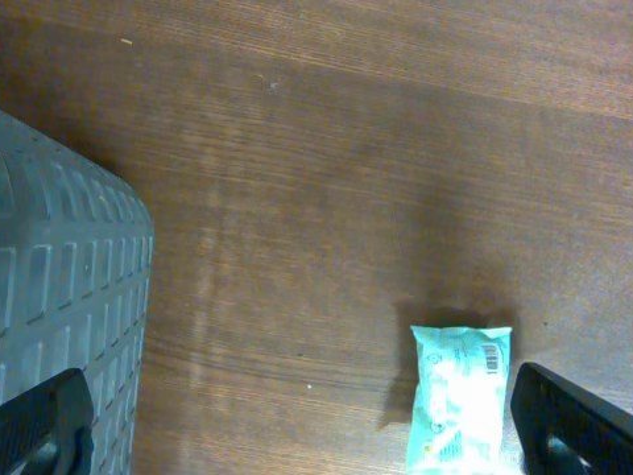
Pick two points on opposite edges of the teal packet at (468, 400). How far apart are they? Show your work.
Real size ≈ 6.8 cm
Edges: (415, 398), (502, 402)
Size in pixels = sqrt((502 - 415)^2 + (402 - 398)^2) = 87 px
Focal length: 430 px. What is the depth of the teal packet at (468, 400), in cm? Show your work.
Distance from the camera = focal length * real size / size in pixels = 430 * 6.8 / 87 = 33.6 cm
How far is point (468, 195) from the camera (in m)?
0.37
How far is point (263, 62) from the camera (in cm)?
36.1
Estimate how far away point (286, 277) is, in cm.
36.7
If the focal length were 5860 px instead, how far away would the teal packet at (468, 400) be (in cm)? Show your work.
Distance from the camera = focal length * real size / size in pixels = 5860 * 6.8 / 87 = 458.0 cm
